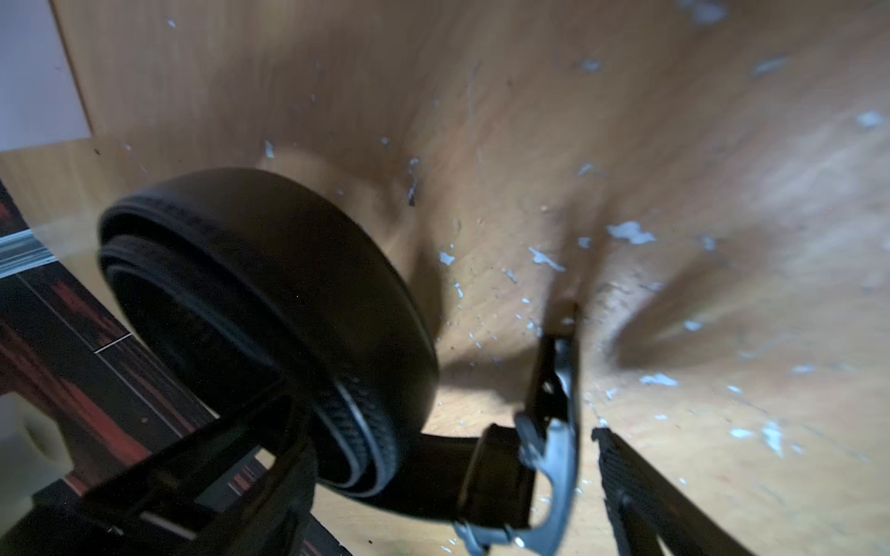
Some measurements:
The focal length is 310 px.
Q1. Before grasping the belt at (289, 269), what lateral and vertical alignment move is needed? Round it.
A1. Left 4 centimetres; up 6 centimetres

